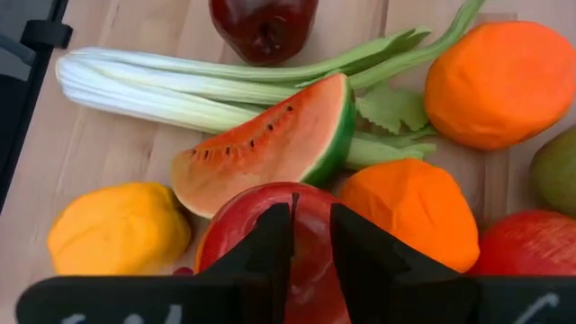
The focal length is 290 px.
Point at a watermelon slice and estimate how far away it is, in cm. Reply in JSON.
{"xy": [289, 147], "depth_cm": 17.4}
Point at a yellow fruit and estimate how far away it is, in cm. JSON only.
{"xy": [119, 234], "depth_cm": 17.6}
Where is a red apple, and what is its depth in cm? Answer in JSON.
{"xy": [315, 302], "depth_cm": 10.2}
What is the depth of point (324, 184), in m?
0.197
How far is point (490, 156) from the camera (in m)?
0.199
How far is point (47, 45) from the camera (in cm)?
30.4
